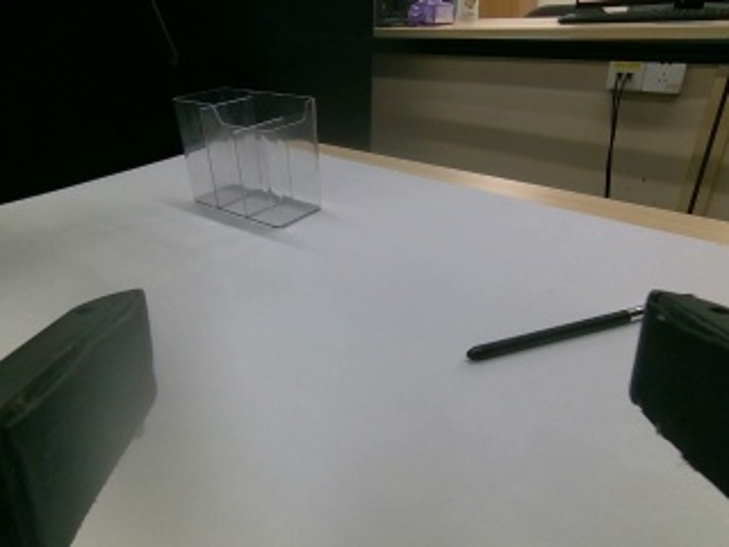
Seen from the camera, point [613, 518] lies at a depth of 186 mm.
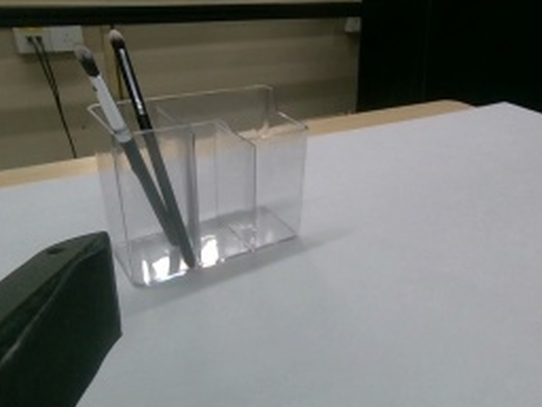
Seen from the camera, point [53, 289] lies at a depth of 71 mm.
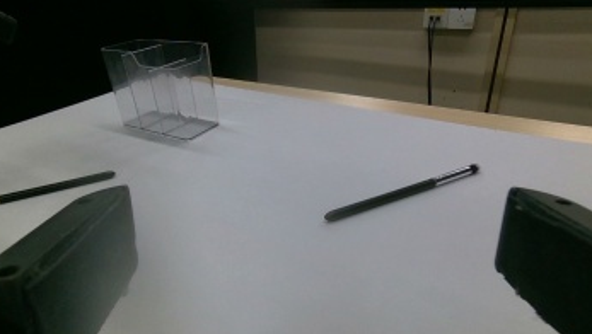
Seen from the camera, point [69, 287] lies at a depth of 61 mm.
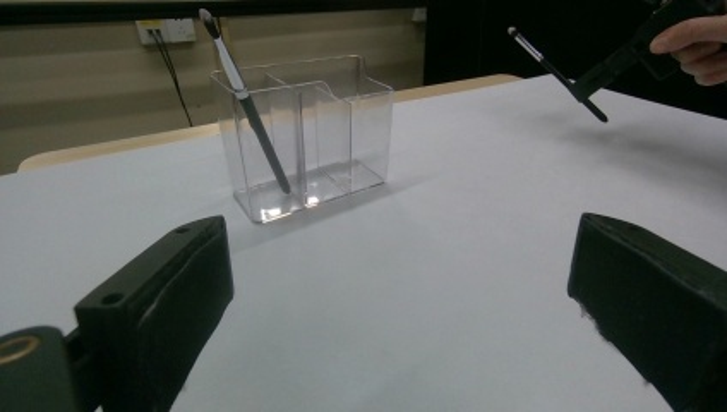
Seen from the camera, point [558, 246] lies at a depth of 274 mm.
